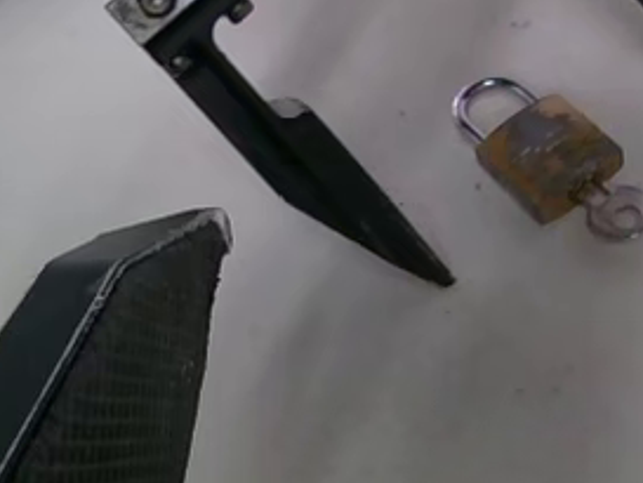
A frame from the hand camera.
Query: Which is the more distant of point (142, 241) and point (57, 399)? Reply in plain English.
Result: Point (142, 241), I'd say.
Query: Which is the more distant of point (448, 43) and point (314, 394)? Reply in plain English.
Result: Point (448, 43), I'd say.
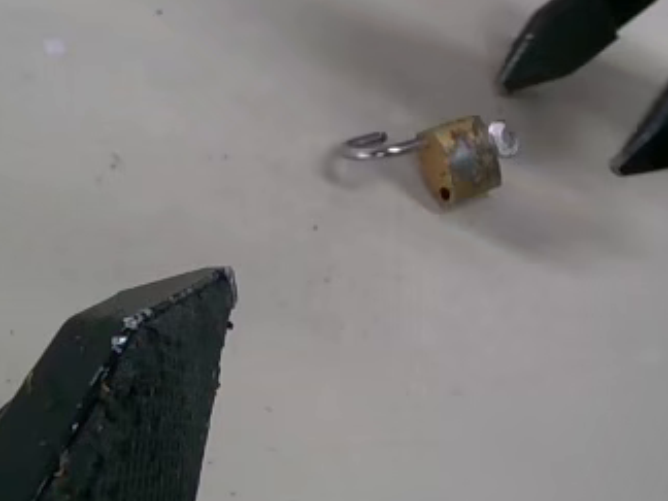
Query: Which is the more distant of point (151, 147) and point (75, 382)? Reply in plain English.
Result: Point (151, 147), I'd say.
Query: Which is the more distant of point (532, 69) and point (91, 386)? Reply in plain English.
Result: Point (532, 69), I'd say.
